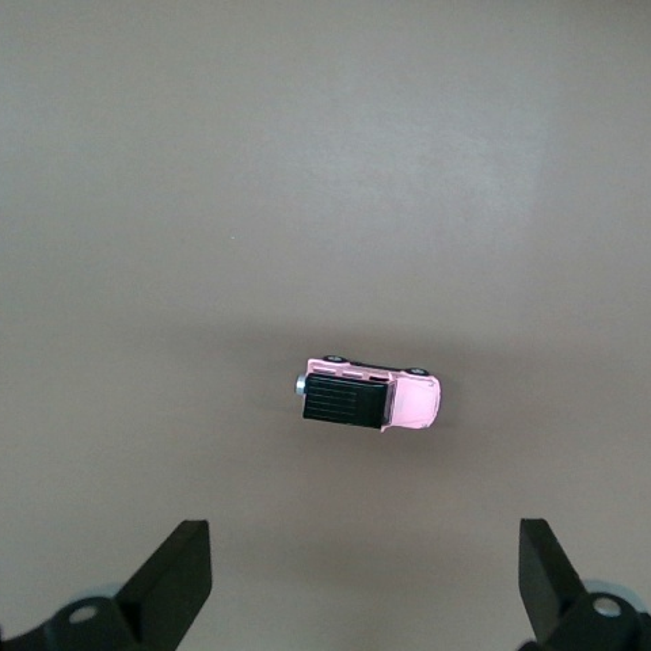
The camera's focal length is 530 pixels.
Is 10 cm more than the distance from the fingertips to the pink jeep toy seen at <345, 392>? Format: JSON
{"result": false}
